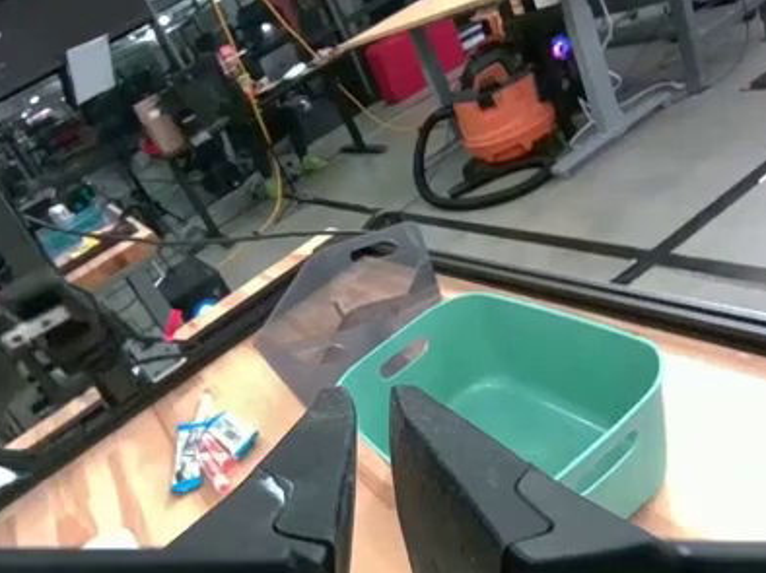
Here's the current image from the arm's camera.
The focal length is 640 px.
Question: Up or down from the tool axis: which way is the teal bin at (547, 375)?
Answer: down

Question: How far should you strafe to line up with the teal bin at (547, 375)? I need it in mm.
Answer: 148 right

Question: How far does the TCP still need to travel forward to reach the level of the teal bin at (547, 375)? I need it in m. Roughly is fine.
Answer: 0.31

